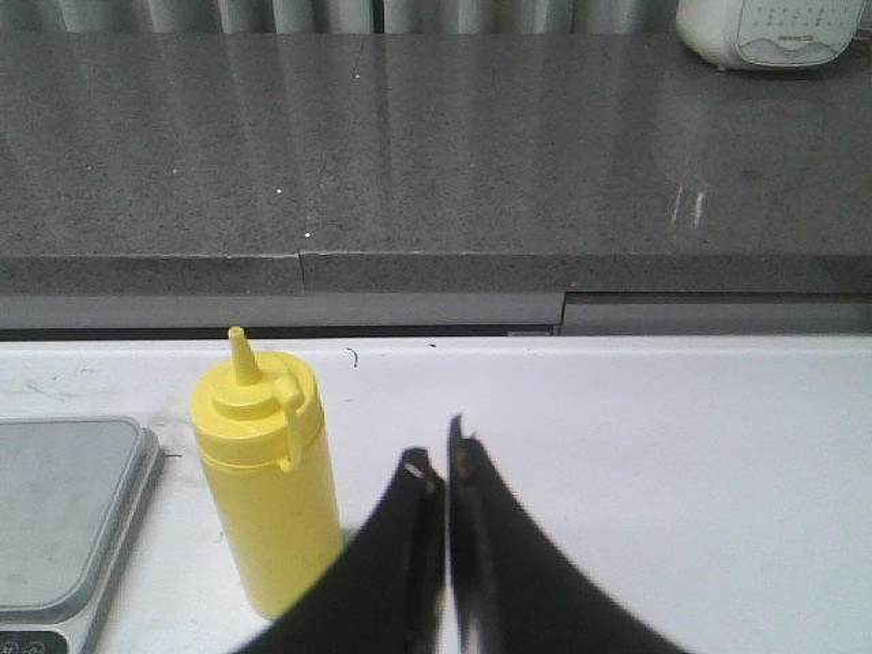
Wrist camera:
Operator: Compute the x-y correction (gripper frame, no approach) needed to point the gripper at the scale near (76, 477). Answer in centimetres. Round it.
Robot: Left: 23cm and down: 18cm
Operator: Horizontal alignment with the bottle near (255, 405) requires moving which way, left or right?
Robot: Left
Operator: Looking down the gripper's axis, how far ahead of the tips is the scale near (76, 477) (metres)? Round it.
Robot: 0.27m
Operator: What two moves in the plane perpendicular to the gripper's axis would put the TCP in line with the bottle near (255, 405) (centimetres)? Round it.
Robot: Left: 8cm and down: 7cm
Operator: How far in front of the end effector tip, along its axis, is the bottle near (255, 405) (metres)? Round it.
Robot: 0.17m
